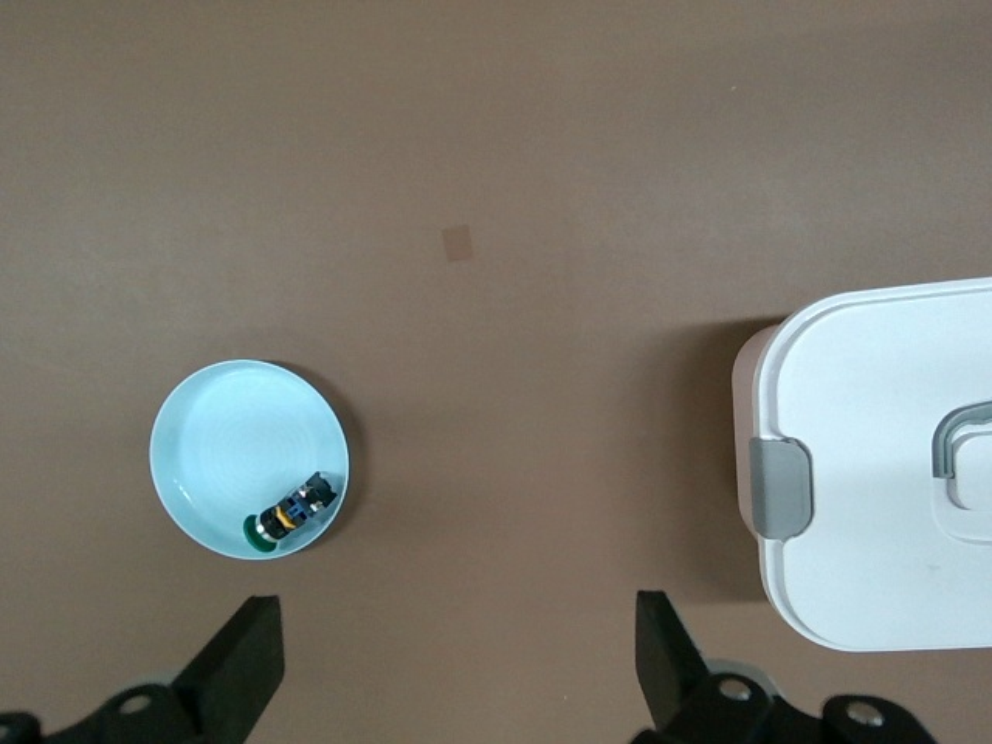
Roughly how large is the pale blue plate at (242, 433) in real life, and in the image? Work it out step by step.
Actual size: about 18.2 cm
Edge pixels: (249, 360), (249, 558)
Size in pixels = 558 - 360 = 198 px
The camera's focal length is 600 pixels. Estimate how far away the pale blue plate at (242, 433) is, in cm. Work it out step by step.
Distance from the camera = focal length * actual size / size in pixels = 600 * 18.2 / 198 = 55.2 cm
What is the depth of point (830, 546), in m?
0.38
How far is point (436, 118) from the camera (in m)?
0.52
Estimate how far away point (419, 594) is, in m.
0.56
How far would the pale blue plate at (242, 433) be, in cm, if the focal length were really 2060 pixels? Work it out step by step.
Distance from the camera = focal length * actual size / size in pixels = 2060 * 18.2 / 198 = 189.4 cm
